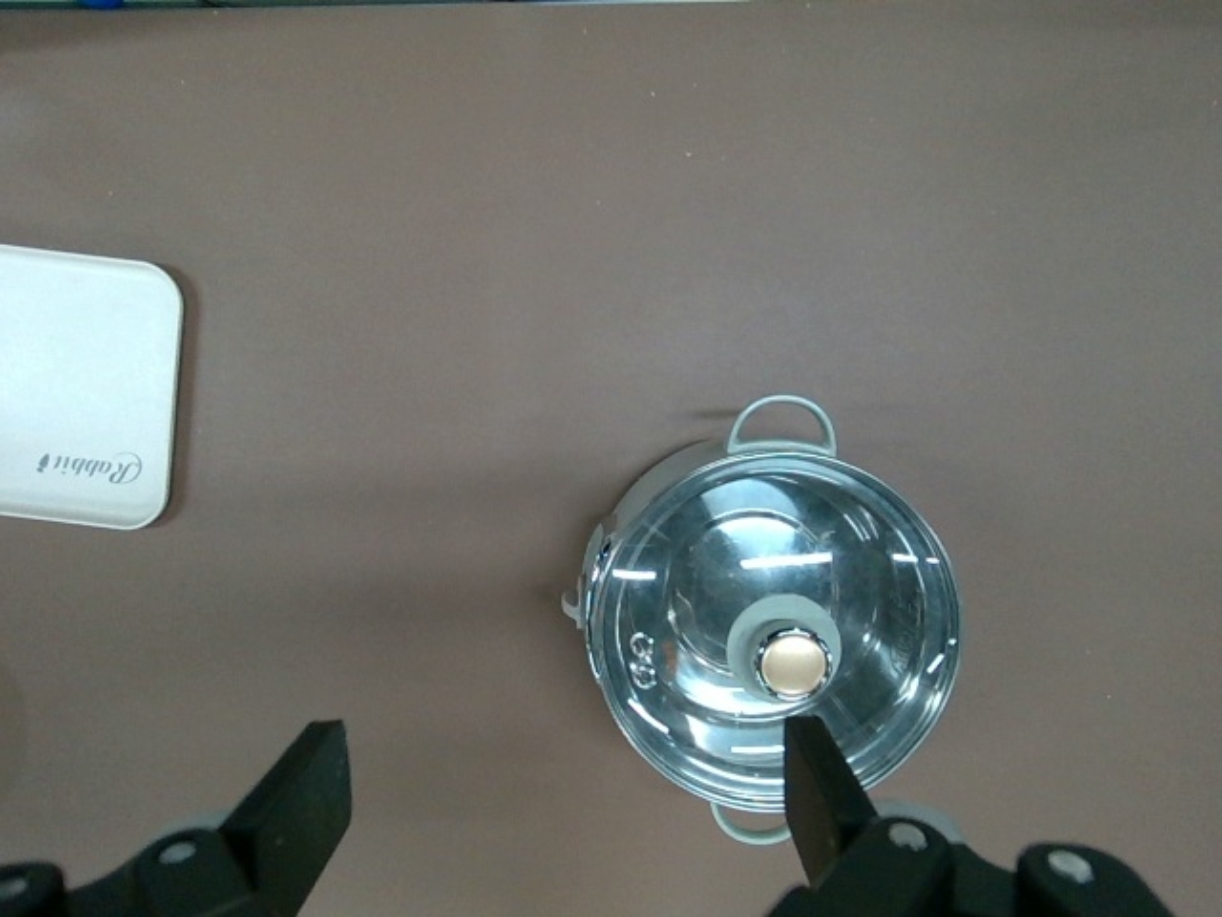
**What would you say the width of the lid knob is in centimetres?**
about 4.2cm

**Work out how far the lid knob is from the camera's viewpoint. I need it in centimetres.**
about 42.4cm

